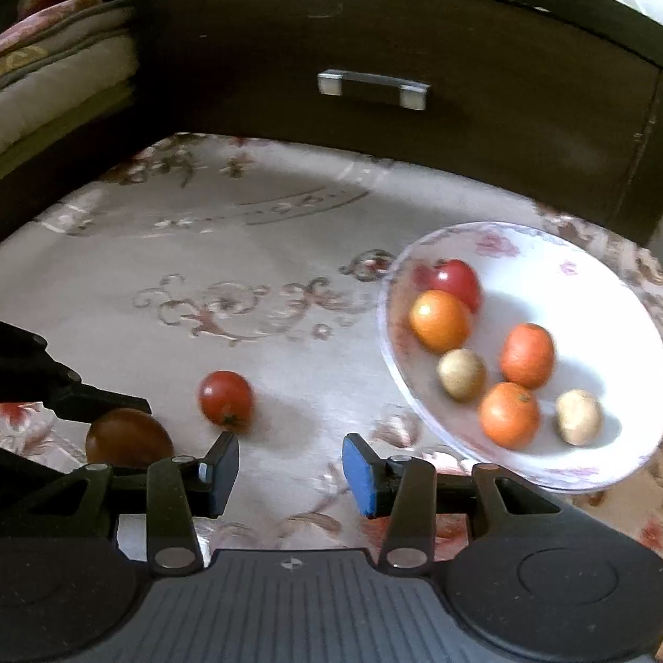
1. If the red tomato at x=225, y=394 must end up exactly halfway across the photo, which way does it travel, left or right?
Right.
2. Which arrow key, right or left, moves a cursor on this image from the metal drawer handle at x=408, y=94 toward the brown round fruit at x=127, y=438?
Left.
3. Looking through the back of a transparency of this image, is the red tomato at x=225, y=394 on the left or right of the metal drawer handle at x=408, y=94?
Right.
4. Suppose both were swapped for identical balls at the same spots. Which ball would appear tinier, the metal drawer handle at x=408, y=94 or the brown round fruit at x=127, y=438?
The metal drawer handle.
5. Hooking the white flowered plate at x=535, y=277 and towing it rightward across the picture would take it which way, away from the centre or toward the centre?
Away from the centre.
